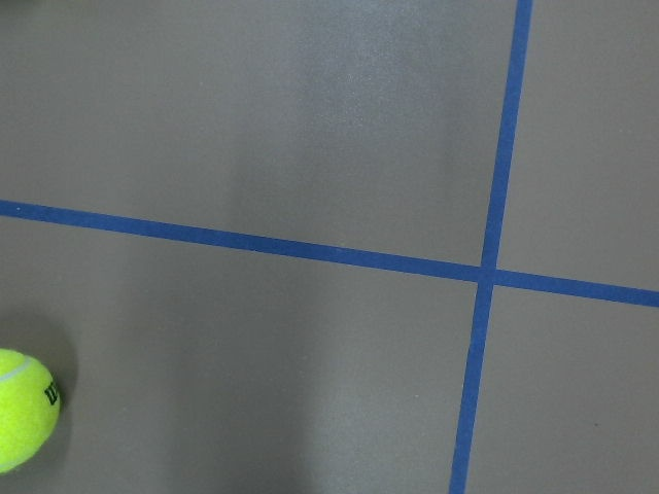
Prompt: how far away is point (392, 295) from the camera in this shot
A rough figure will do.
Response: I'd estimate 0.31 m.

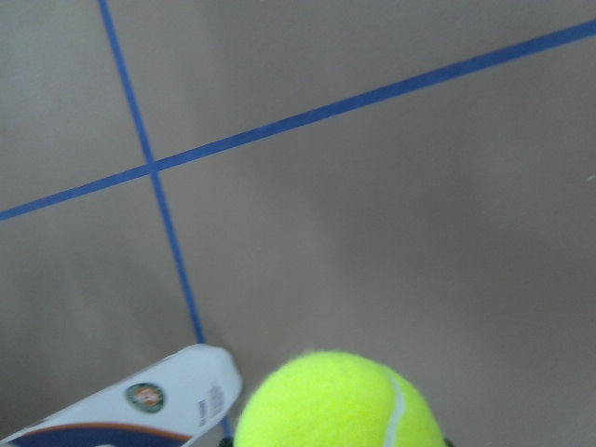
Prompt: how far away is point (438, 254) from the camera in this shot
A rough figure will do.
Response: I'd estimate 0.34 m.

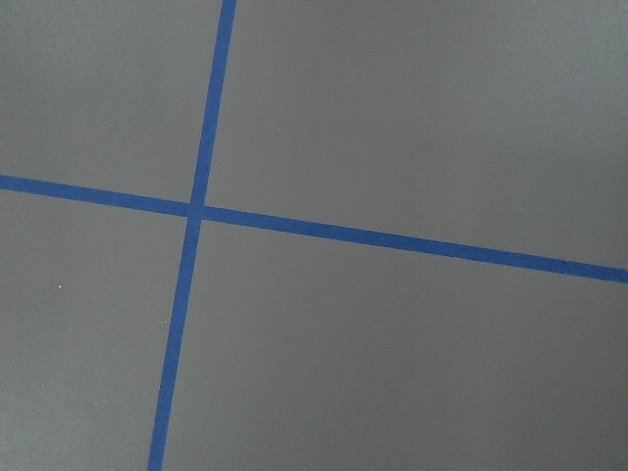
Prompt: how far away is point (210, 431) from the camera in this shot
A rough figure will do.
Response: I'd estimate 0.32 m.

